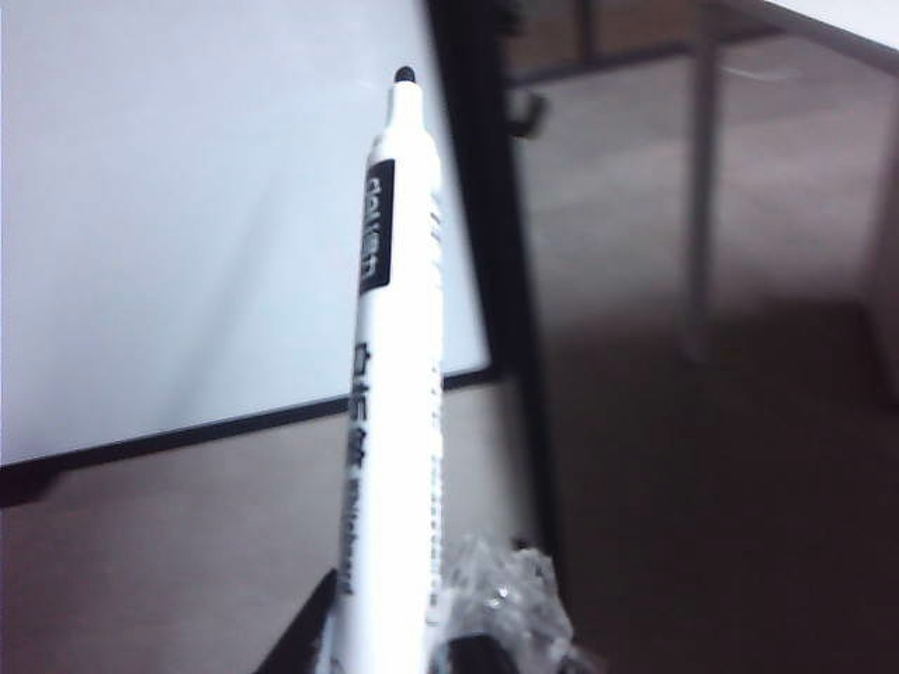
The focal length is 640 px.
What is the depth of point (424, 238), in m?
0.103
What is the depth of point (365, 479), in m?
0.086
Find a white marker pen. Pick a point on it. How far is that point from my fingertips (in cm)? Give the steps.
Where the fingertips would meet: at (397, 583), depth ≈ 9.6 cm
White marker pen: at (388, 575), depth ≈ 8.0 cm
Ahead = object depth − fingertip depth = 8.0 − 9.6 = -1.6 cm
Right of the fingertips ≈ 0.0 cm
Down from the fingertips ≈ -0.7 cm
Total distance = √(ahead² + right² + down²) = √((-1.6)² + 0.0² + (-0.7)²) = 1.7 cm
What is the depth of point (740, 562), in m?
1.048
